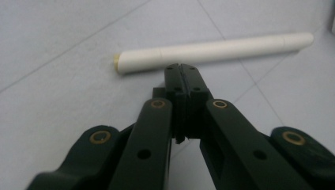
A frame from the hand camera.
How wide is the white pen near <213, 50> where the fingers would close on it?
0.013 meters
